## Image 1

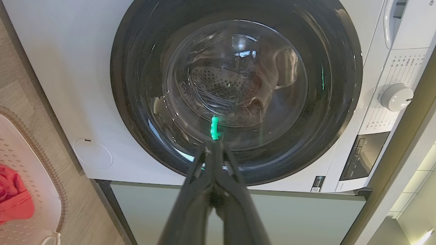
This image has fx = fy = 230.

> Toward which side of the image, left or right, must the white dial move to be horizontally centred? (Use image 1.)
left
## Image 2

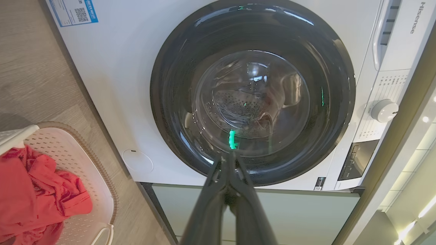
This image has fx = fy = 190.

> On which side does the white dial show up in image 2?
right
